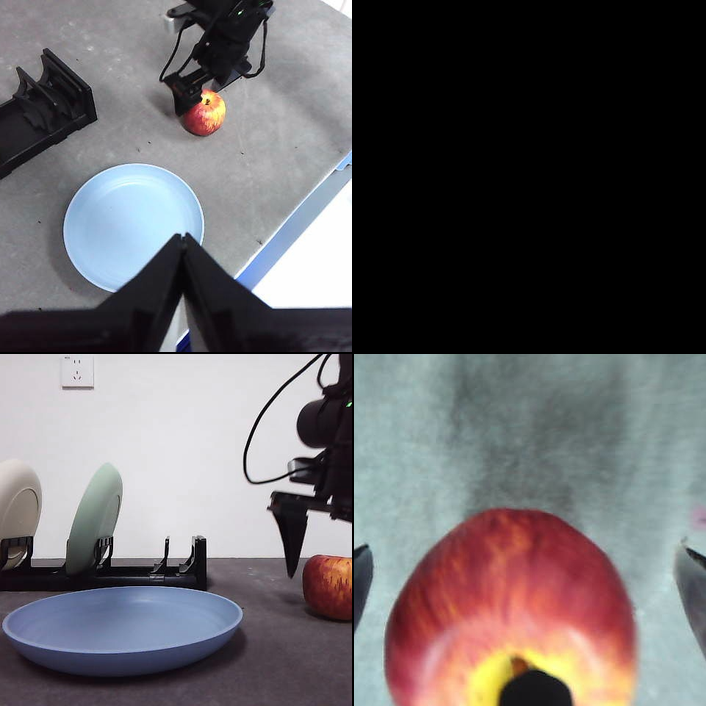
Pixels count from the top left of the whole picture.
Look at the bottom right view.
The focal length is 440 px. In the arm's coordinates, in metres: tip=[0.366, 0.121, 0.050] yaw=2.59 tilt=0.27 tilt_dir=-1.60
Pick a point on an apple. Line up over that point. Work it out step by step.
Apple: pixel (510, 615)
Going straight down, the gripper lands at: (528, 557)
Gap right in the picture ~ 0.000 m
Gap up in the picture ~ -0.004 m
Picture right, in the arm's axes = (cos(yaw), sin(yaw)) = (cos(2.59), sin(2.59)) = (-0.852, 0.524)
Picture up, in the arm's axes = (-sin(yaw), cos(yaw)) = (-0.524, -0.852)
Move = gap right * picture right + gap up * picture up = 0.000 * (-0.852, 0.524) + (-0.004) * (-0.524, -0.852) = (0.002, 0.003) m
Goal = tip + move = (0.366, 0.121) + (0.002, 0.003) = (0.368, 0.124) m
Length of the move = sqrt(0.002**2 + 0.003**2) = 0.004 m
Already lined up (within 0.02 m)? 0.004 < 0.02, so yes
